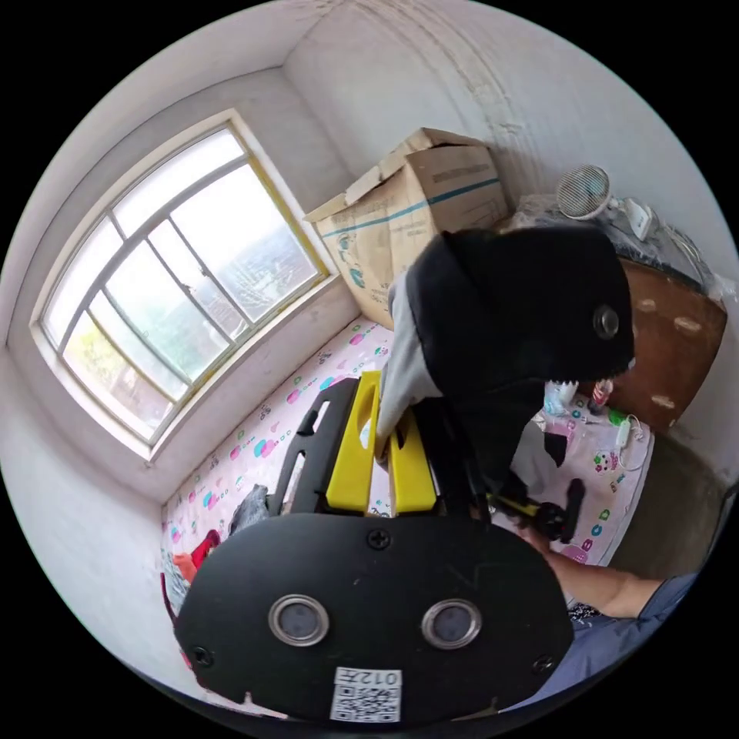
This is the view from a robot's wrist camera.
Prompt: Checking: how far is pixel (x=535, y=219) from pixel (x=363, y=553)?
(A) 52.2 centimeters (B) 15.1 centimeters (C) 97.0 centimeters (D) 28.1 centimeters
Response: C

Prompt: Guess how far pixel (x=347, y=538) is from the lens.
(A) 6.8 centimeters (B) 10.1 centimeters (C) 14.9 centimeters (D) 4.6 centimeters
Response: D

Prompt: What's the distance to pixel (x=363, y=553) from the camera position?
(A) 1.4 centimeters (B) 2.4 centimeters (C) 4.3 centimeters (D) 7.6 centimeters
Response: C

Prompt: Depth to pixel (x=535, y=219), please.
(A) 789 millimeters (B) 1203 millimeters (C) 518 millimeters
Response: C

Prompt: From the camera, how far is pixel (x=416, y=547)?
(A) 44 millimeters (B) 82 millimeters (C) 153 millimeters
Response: A

